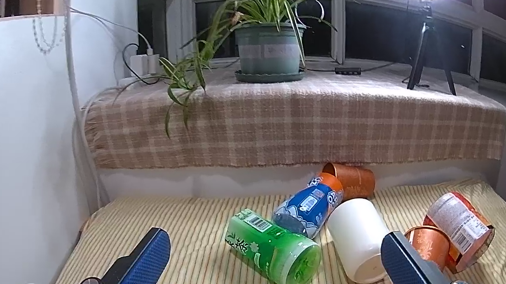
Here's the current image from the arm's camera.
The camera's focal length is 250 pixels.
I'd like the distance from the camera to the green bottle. about 0.256 m
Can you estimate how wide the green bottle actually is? about 0.059 m
